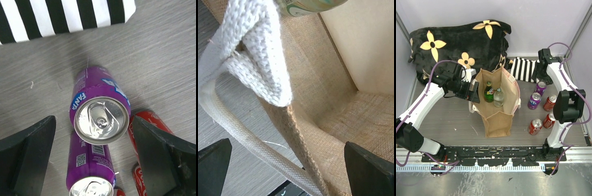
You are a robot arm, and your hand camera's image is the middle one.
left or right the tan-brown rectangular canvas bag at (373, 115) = right
